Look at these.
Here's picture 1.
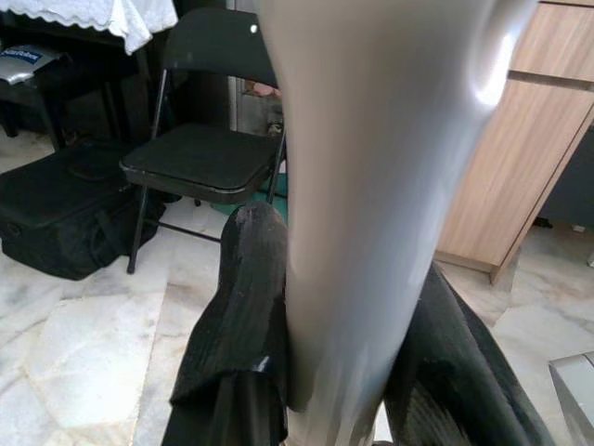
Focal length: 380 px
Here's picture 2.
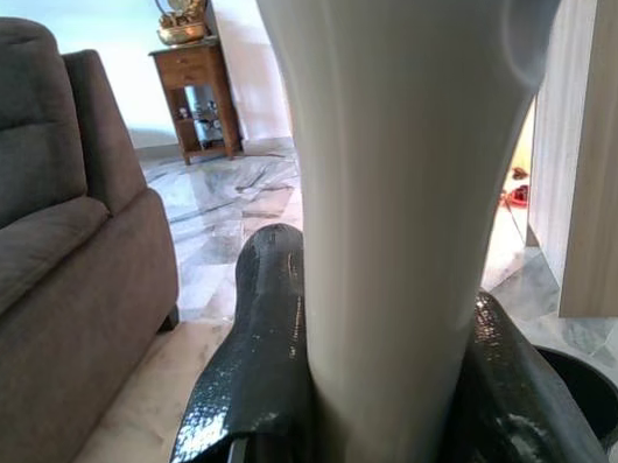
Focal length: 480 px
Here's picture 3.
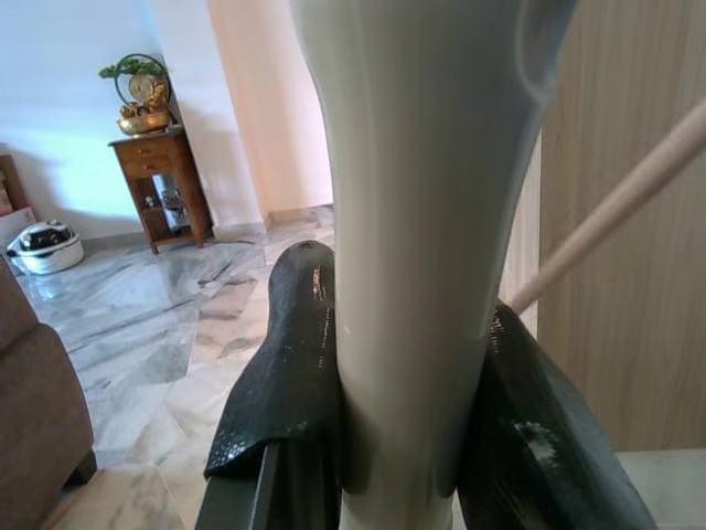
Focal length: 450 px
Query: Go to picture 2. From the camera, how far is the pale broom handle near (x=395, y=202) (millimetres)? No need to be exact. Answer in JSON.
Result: {"answer_mm": 58}
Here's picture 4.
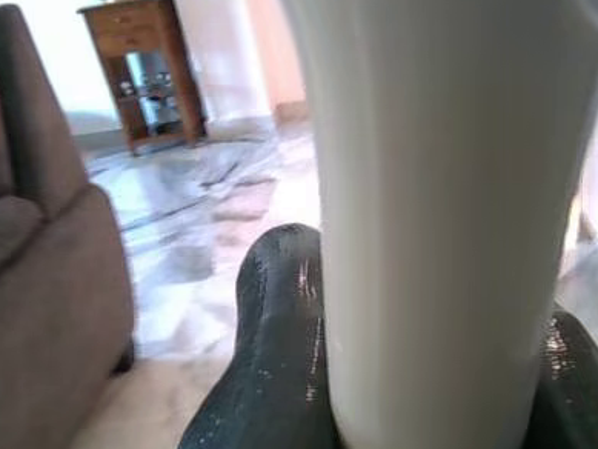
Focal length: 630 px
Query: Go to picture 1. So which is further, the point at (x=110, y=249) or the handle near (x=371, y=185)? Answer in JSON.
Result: {"answer": "point at (x=110, y=249)"}
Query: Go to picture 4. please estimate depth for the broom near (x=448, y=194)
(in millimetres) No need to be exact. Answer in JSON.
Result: {"answer_mm": 67}
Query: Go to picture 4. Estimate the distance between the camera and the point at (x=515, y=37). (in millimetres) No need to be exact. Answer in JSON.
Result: {"answer_mm": 58}
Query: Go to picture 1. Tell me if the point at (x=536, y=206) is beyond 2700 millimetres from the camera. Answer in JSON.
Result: {"answer": false}
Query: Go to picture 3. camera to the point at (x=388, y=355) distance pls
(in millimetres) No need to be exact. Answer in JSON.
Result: {"answer_mm": 58}
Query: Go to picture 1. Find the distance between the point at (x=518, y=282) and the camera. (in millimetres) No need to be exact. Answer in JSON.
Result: {"answer_mm": 1353}
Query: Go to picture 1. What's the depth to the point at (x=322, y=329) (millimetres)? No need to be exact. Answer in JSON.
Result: {"answer_mm": 60}
